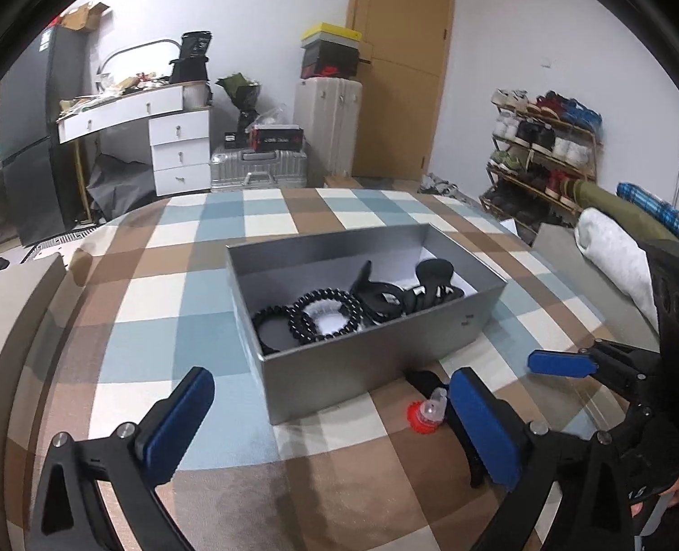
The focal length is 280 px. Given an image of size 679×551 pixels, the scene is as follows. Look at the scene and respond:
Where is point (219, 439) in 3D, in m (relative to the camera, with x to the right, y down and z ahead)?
(-0.066, 0.090, 0.124)

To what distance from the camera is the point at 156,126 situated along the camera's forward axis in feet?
3.448

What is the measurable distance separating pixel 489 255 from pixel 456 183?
1.903 m

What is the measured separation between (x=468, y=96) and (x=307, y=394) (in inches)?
91.26

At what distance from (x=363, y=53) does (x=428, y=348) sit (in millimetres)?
2140

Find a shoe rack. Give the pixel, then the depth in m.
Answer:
[544,150], 0.980 m

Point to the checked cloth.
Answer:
(159,300)

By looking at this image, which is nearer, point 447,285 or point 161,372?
point 161,372

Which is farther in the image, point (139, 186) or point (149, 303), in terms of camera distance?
point (139, 186)

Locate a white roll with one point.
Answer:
[615,259]

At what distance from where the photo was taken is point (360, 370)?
0.145 metres

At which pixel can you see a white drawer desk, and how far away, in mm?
(168, 133), 1103 mm

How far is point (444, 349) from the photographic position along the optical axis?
0.612 feet

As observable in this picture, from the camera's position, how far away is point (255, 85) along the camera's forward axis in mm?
1297

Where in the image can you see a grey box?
[376,368]

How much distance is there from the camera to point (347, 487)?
11.3 cm

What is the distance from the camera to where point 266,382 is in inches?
4.54

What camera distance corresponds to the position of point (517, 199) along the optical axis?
136.3cm

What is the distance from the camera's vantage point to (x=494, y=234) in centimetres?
43.6

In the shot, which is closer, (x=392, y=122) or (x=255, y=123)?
(x=255, y=123)

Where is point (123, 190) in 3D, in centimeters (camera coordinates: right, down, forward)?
(-123.0, -51.4, 118.8)

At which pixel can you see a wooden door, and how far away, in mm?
(403, 75), 1697 mm

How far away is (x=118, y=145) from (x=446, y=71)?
2.574 m
